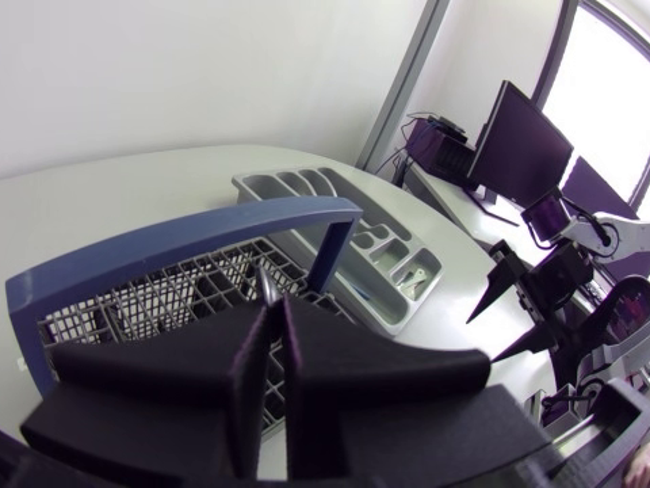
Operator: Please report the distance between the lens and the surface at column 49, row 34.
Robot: About 9.5 in.
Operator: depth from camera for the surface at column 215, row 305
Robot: About 8.3 in.
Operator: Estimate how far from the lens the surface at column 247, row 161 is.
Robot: About 27.1 in.
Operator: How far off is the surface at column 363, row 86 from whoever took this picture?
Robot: About 42.4 in.
